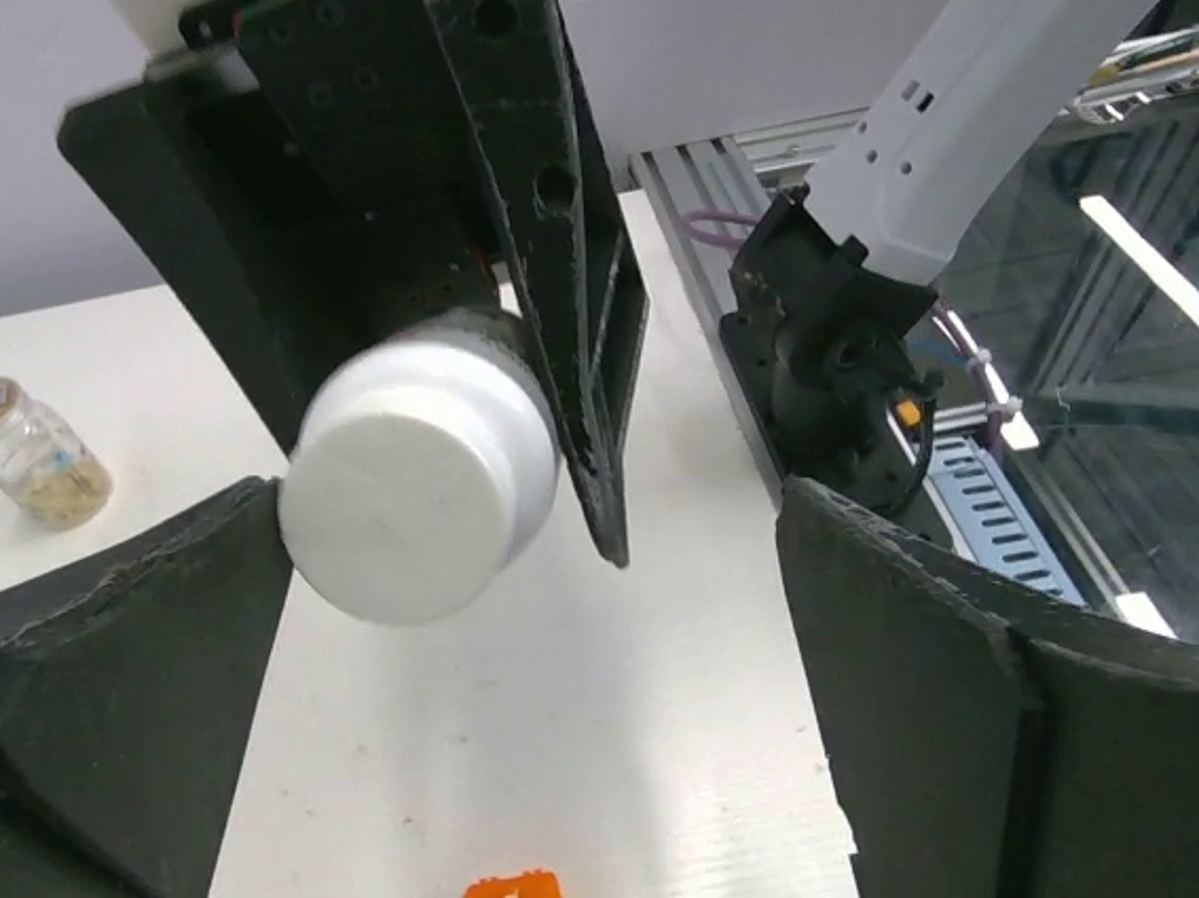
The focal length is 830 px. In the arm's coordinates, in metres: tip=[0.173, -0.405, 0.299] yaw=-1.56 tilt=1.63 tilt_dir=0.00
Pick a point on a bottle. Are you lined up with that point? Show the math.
Bottle: pixel (30, 453)
Where the gripper would land if lowered vertically: (532, 499)
Gap right in the picture ≈ -0.320 m
Gap up in the picture ≈ 0.204 m
Picture right, in the arm's axes = (cos(yaw), sin(yaw)) = (cos(-1.56), sin(-1.56)) = (0.011, -1.000)
Picture up, in the arm's axes = (-sin(yaw), cos(yaw)) = (1.000, 0.011)
Move = gap right × picture right + gap up × picture up = -0.320 × (0.011, -1.000) + 0.204 × (1.000, 0.011) = (0.200, 0.322) m
New position = tip + move = (0.173, -0.405) + (0.200, 0.322) = (0.373, -0.083) m
Length of the move = √(0.200² + 0.322²) = 0.379 m
Lined up (within 0.02 m)? 0.379 ≥ 0.02, so no
